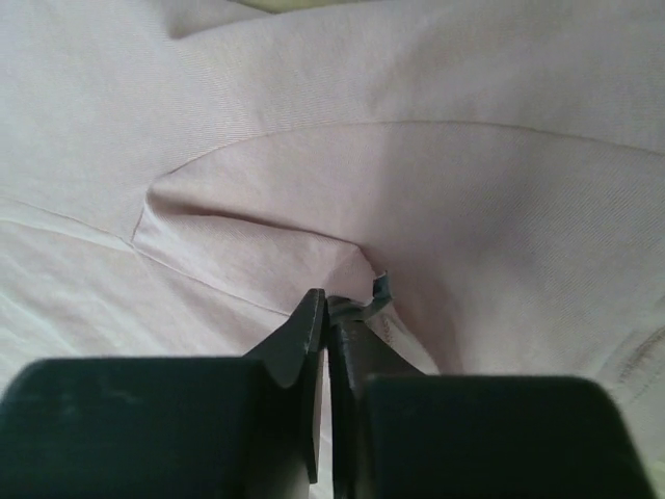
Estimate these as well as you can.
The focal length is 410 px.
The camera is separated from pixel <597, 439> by 3 cm.
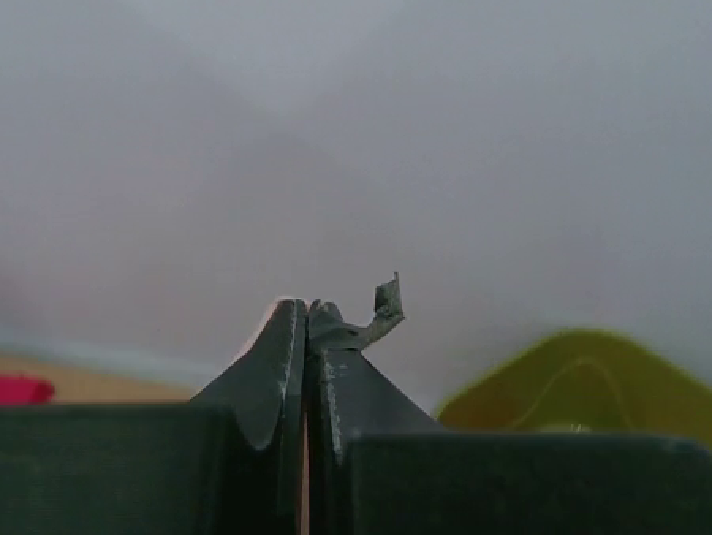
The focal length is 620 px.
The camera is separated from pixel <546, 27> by 52 cm.
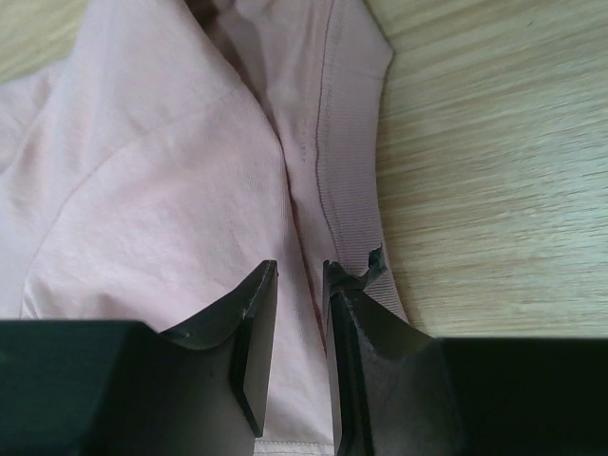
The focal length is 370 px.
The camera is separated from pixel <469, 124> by 12 cm.
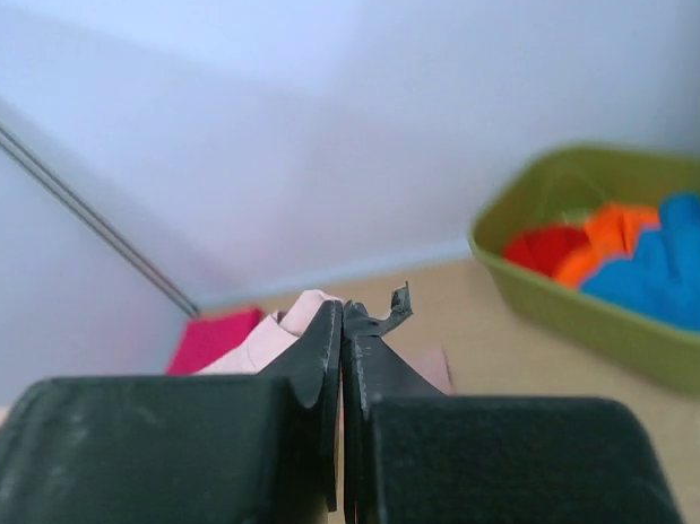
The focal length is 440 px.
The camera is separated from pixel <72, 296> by 94 cm.
